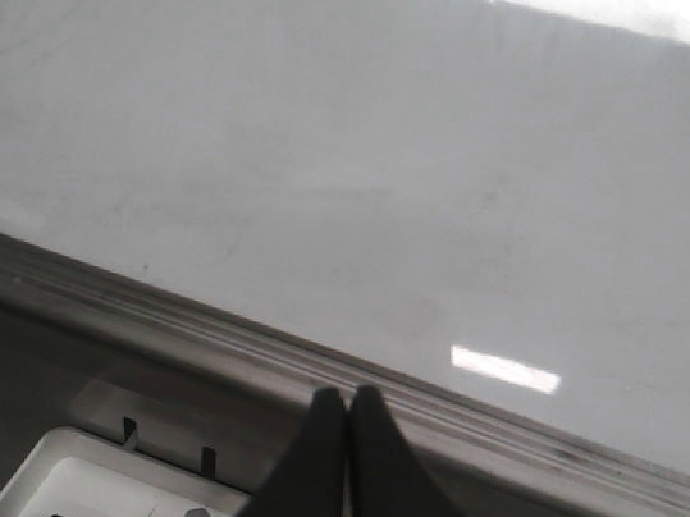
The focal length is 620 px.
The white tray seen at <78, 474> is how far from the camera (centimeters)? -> That's 30.6 cm.
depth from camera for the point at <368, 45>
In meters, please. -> Maybe 0.187 m.
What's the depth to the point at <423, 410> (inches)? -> Approximately 7.0 in.
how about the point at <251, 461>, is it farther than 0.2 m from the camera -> yes
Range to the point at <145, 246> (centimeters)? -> I'd say 19.1 cm.
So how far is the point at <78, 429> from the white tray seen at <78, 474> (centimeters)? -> About 2.1 cm, straight-line.
